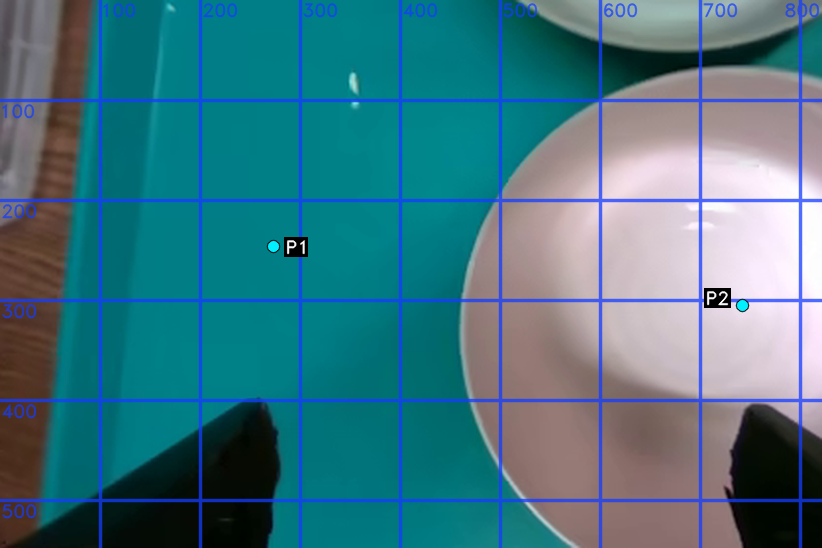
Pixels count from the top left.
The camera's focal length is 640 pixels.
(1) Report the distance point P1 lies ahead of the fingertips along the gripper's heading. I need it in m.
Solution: 0.117
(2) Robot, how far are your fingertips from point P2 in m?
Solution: 0.105
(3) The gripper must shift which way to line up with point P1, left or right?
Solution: left
